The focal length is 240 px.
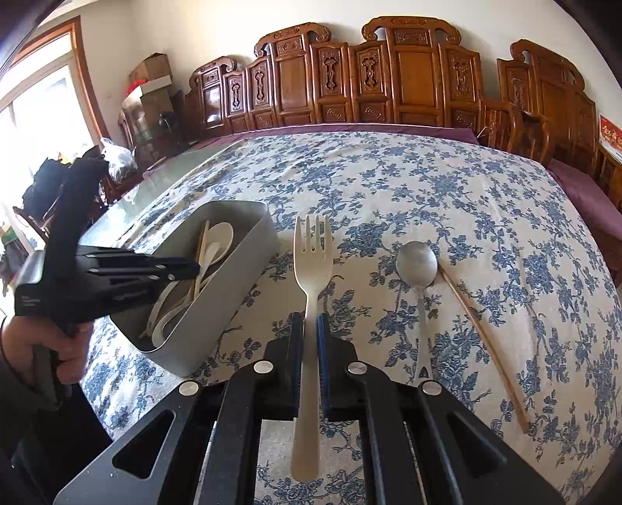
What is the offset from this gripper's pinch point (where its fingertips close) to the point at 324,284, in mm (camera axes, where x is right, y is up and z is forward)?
(8, 23, 14)

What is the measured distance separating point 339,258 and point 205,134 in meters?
1.893

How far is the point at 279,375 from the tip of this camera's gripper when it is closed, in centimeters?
5.2

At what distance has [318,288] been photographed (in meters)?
0.141

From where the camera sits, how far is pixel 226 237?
286 millimetres

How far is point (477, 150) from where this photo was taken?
436 mm

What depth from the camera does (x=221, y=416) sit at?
0.055 metres

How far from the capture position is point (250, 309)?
23.4 cm

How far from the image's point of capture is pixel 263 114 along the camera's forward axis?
131.7 centimetres

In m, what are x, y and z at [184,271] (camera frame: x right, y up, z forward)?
(-0.118, -0.009, 0.204)

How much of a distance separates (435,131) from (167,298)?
1152 millimetres

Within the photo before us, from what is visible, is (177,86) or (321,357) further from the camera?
(177,86)

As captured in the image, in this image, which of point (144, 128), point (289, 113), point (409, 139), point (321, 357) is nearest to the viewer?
point (321, 357)

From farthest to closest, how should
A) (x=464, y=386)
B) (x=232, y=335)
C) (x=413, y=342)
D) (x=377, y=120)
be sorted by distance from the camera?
(x=377, y=120)
(x=232, y=335)
(x=413, y=342)
(x=464, y=386)

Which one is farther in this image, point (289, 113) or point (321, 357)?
point (289, 113)

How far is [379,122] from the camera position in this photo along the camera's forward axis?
1065 millimetres

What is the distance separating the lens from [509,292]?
183 millimetres

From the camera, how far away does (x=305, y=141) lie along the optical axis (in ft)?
1.929

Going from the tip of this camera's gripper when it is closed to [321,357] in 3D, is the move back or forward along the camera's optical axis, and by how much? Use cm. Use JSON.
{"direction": "back", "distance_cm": 4.1}

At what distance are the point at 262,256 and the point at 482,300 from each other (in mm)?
236

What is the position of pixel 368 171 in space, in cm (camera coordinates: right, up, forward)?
(10.6, 16.4, 40.2)

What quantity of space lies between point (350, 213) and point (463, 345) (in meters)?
0.221

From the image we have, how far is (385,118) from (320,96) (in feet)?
1.264

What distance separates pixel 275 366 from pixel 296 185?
0.359 m

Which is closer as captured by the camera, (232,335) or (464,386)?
(464,386)

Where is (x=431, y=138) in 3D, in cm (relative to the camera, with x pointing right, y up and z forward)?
(31.6, 32.1, 50.2)

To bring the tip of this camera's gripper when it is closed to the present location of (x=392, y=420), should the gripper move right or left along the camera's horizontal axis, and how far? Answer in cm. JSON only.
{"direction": "right", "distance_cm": 2.2}
